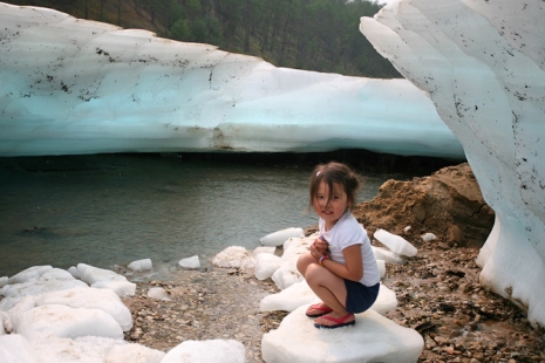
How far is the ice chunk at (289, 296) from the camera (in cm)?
232.0
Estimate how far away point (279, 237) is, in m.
3.52
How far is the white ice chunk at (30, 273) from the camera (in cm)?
272.6
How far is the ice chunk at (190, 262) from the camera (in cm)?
305.1
